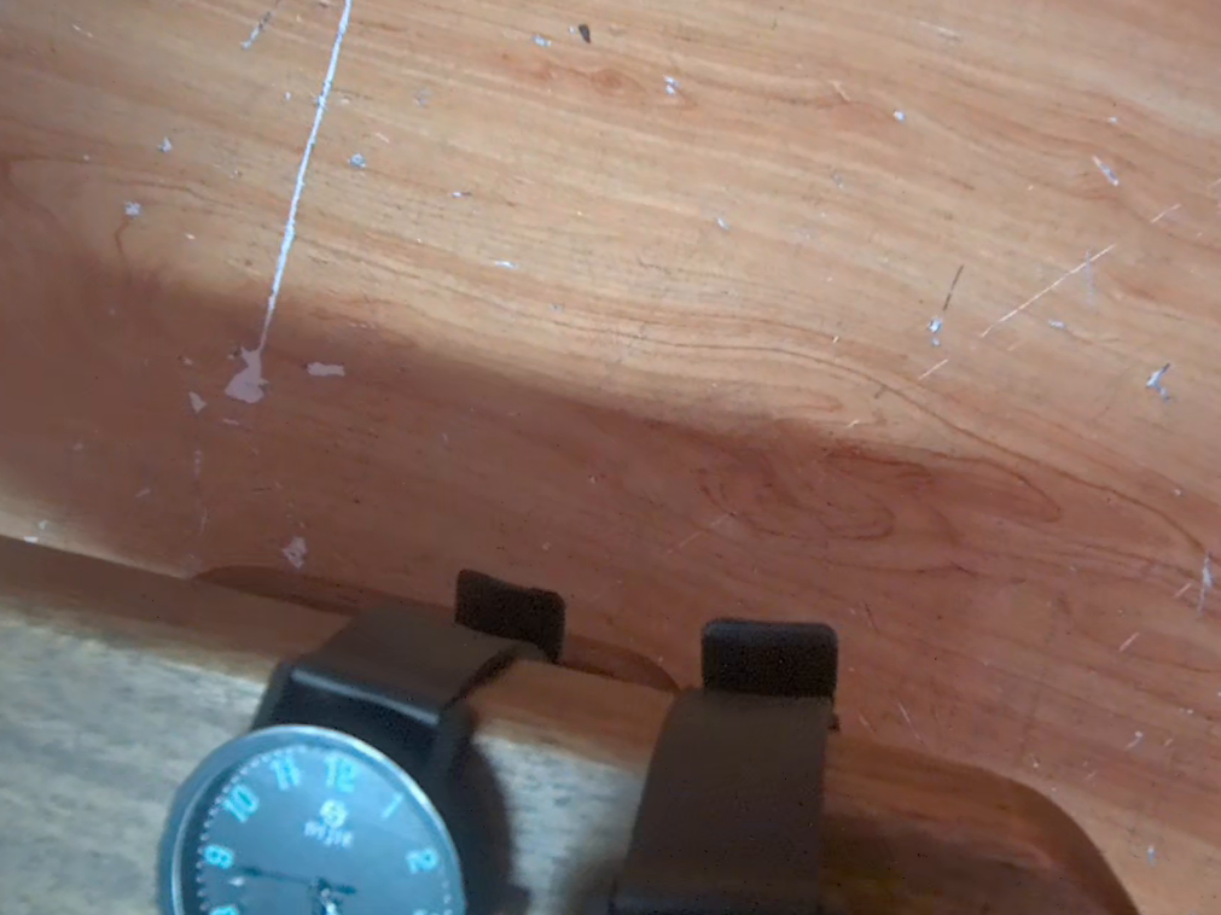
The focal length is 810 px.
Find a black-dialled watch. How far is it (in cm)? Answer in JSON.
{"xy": [333, 839], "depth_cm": 9.9}
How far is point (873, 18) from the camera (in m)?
0.234
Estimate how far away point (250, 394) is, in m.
0.237
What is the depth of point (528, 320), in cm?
23.4
